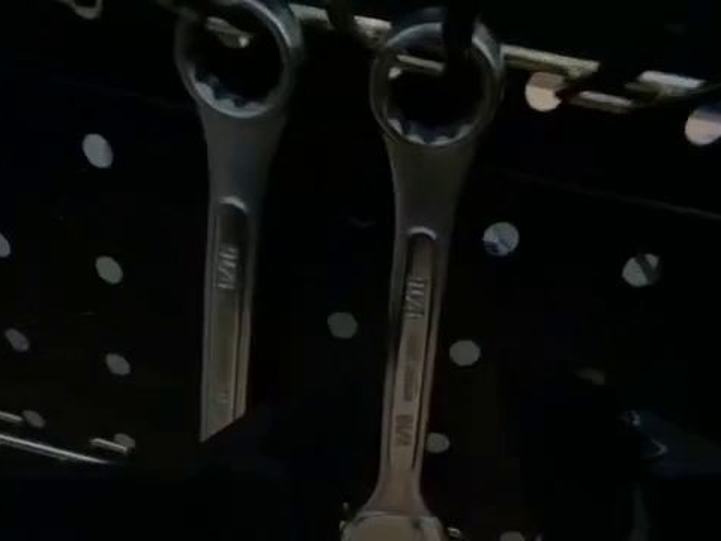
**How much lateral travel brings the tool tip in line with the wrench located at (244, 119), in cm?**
Left by 3.6 cm

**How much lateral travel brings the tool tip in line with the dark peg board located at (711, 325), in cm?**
Right by 6.9 cm

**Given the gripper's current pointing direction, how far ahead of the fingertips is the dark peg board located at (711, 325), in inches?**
~0.3 in

